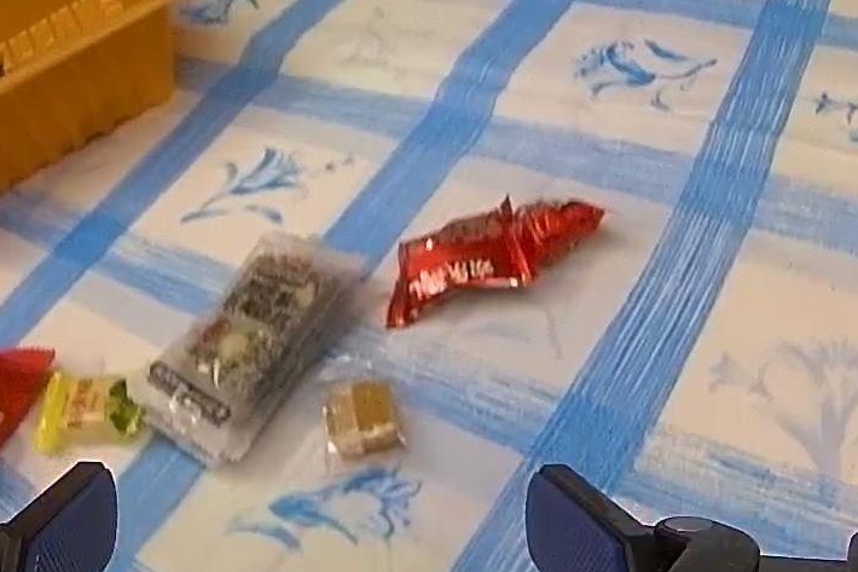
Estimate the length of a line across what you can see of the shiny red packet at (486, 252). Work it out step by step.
Physical size ≈ 7.5 cm
Opposite edges: (394, 283), (604, 213)
Apparent size = sqrt((604 - 394)^2 + (283 - 213)^2) = 221 px
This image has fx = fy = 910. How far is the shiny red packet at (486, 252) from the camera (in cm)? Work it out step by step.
Distance from the camera = focal length * physical size / apparent size = 910 * 7.5 / 221 = 30.9 cm
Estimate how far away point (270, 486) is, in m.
0.28
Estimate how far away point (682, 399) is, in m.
0.25
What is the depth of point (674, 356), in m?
0.26
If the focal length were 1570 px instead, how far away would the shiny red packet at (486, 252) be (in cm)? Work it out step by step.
Distance from the camera = focal length * physical size / apparent size = 1570 * 7.5 / 221 = 53.3 cm
